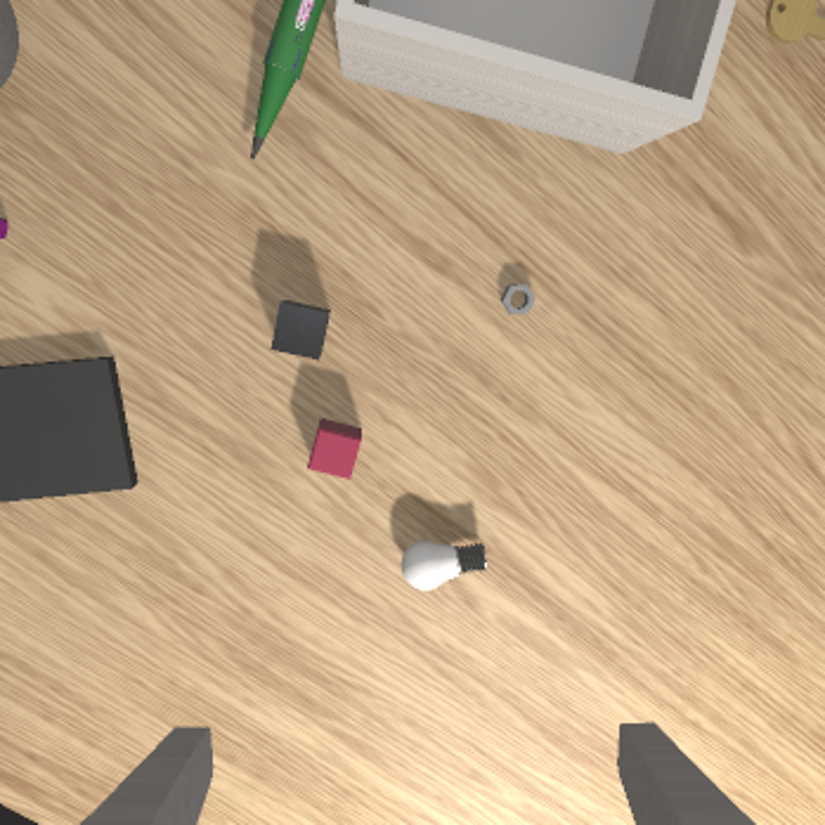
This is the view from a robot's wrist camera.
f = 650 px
Is the marker at pixel (291,36) on the gripper's right or left side? Left.
You're looking through the wrist camera. How would you move to aim straight at the nut at pixel (528,299) in m? Right by 0.051 m / up by 0.062 m.
If the end effector travels 0.09 m straight along where it's pointed, does it stop short of the marker at pixel (291,36)? Yes.
Can you tell me how I should move the hand, sideways, vertically and forward or back, to get to the tile at pixel (53,429) in m? Left by 0.159 m / up by 0.006 m / forward by 0.193 m.
Up or down, and how much, to bring the fingers in line with the marker at pixel (291,36) in the wrist camera picture in m? Up by 0.163 m.
How far off are the gripper fingertips from the bulb at pixel (440,563) in m? Approximately 0.205 m.
